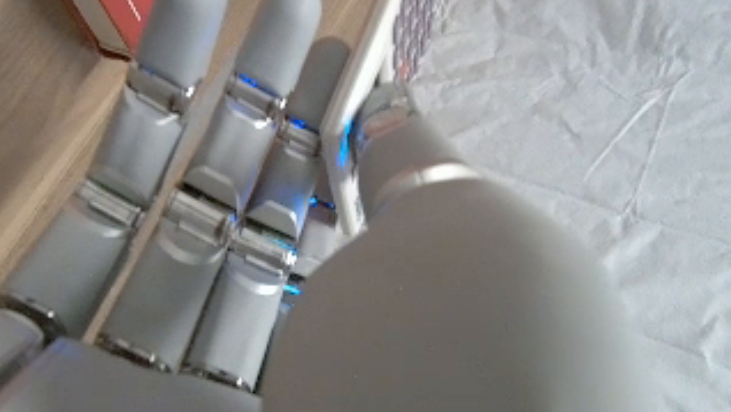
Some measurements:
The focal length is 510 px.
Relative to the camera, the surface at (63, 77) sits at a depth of 26.1 cm.
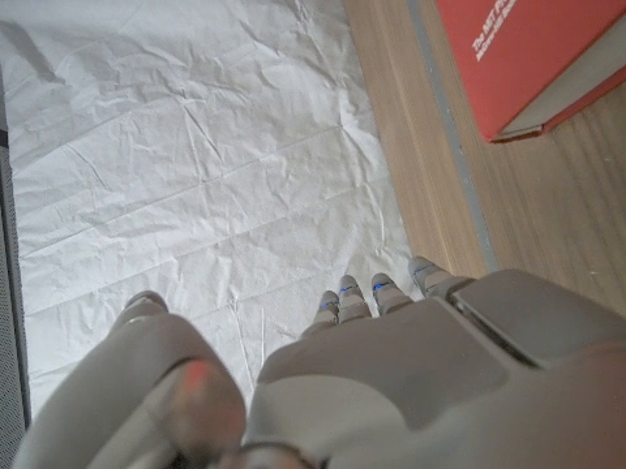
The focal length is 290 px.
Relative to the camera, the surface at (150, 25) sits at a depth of 63.9 cm.
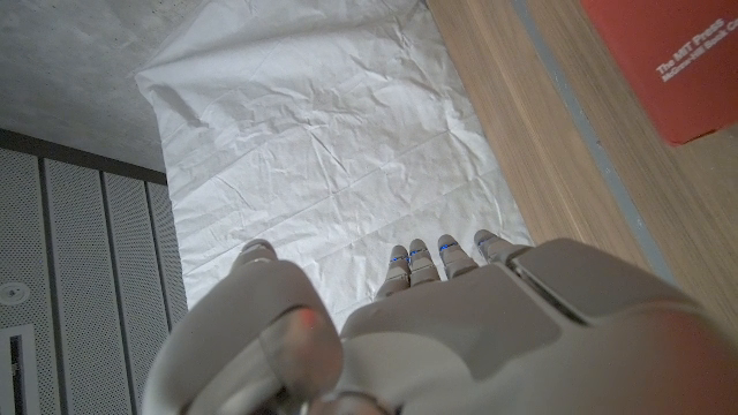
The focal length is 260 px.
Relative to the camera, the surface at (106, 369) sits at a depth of 102.2 cm.
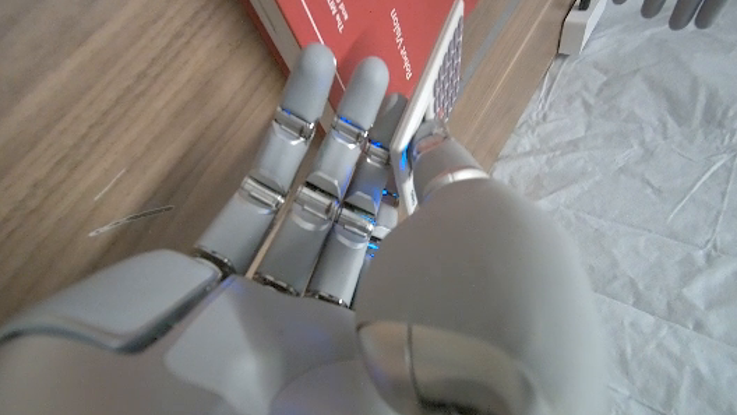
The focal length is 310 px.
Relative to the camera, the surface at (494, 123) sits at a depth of 55.4 cm.
